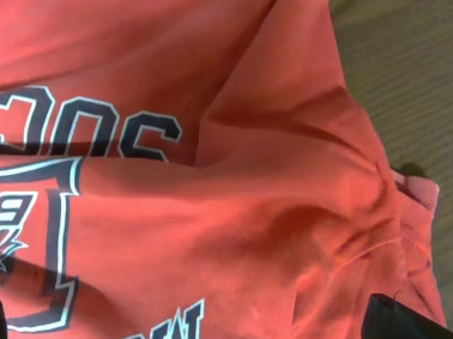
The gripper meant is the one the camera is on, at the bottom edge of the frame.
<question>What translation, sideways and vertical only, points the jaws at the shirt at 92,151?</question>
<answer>Left: 0.048 m; up: 0.001 m.</answer>
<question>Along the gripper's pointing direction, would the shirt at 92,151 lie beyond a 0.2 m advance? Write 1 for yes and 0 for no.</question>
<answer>0</answer>
